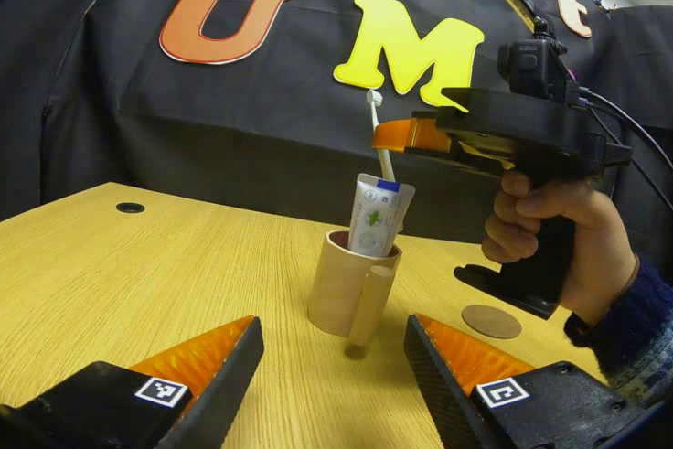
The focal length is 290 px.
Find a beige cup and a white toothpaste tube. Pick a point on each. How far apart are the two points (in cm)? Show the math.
Beige cup: at (348, 291), depth ≈ 24.2 cm
White toothpaste tube: at (381, 195), depth ≈ 22.8 cm
Gap across the image ≈ 9.7 cm
Depth gap = 24.2 - 22.8 = 1.4 cm
Straight-line distance = √(gap across the image² + depth gap²) = √(9.7² + 1.4²) = 9.8 cm
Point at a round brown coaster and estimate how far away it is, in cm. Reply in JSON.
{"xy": [486, 318], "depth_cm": 31.0}
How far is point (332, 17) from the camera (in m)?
0.54
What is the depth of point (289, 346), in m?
0.21
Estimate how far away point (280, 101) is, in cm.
55.6
